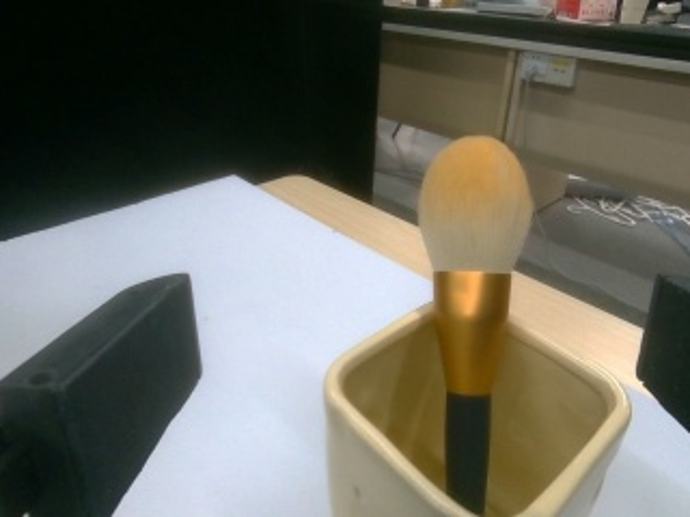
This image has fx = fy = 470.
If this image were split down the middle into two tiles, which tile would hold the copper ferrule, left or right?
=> right
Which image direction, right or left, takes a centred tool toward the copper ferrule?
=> right
